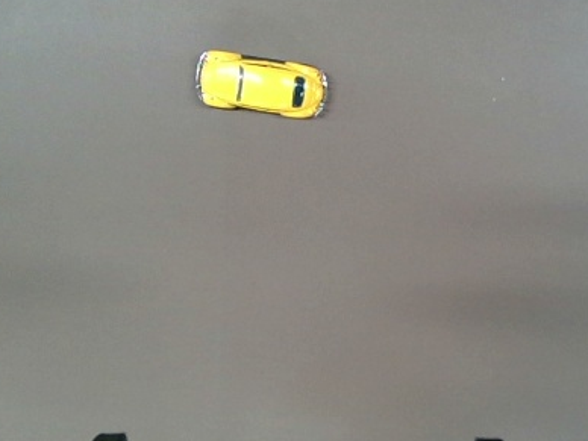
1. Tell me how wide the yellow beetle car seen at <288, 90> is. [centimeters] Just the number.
5
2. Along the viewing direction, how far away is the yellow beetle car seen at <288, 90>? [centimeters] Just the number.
49
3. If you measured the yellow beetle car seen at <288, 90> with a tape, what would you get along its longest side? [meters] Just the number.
0.11
